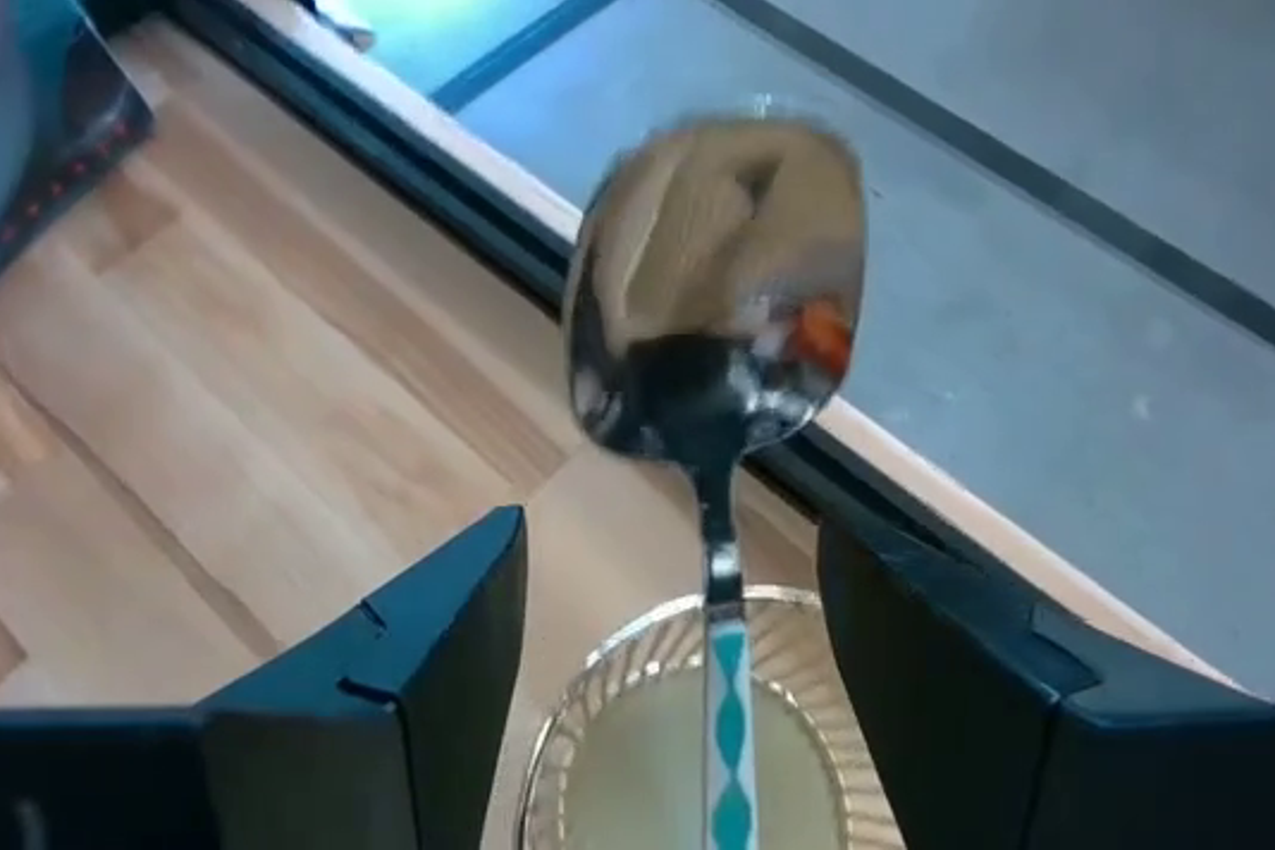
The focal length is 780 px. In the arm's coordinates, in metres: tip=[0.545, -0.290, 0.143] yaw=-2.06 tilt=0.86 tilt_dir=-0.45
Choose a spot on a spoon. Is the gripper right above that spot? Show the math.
Spoon: at (710, 371)
Where the gripper would land: (667, 710)
Gap right in the picture ≈ 0.006 m
Gap up in the picture ≈ 0.036 m
Picture right, in the arm's axes = (cos(yaw), sin(yaw)) = (cos(-2.06), sin(-2.06)) = (-0.470, -0.883)
Picture up, in the arm's axes = (-sin(yaw), cos(yaw)) = (0.883, -0.470)
Move = gap right × picture right + gap up × picture up = 0.006 × (-0.470, -0.883) + 0.036 × (0.883, -0.470) = (0.029, -0.022) m
Target = tip + move = (0.545, -0.290) + (0.029, -0.022) = (0.574, -0.312) m
Distance to move = √(0.029² + (-0.022)²) = 0.036 m
Lined up (within 0.02 m)? 0.036 ≥ 0.02, so no
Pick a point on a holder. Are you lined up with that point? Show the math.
Holder: at (645, 755)
Where the gripper would land: (667, 710)
Gap right in the picture ≈ -0.007 m
Gap up in the picture ≈ -0.013 m
Picture right, in the arm's axes = (cos(yaw), sin(yaw)) = (cos(-2.06), sin(-2.06)) = (-0.470, -0.883)
Picture up, in the arm's axes = (-sin(yaw), cos(yaw)) = (0.883, -0.470)
Move = gap right × picture right + gap up × picture up = -0.007 × (-0.470, -0.883) + (-0.013) × (0.883, -0.470) = (-0.008, 0.012) m
Target = tip + move = (0.545, -0.290) + (-0.008, 0.012) = (0.537, -0.278) m
Distance to move = √((-0.008)² + 0.012²) = 0.014 m
Lined up (within 0.02 m)? 0.014 < 0.02, so yes
